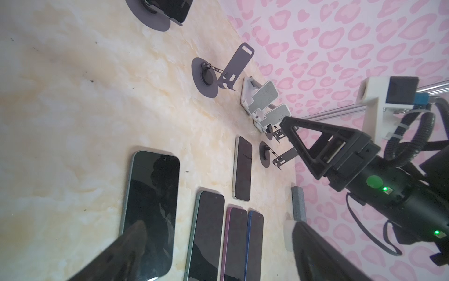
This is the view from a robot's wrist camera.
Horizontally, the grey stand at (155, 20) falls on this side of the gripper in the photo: left
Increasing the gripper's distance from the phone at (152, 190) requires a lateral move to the right.
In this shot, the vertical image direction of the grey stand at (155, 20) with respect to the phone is up.
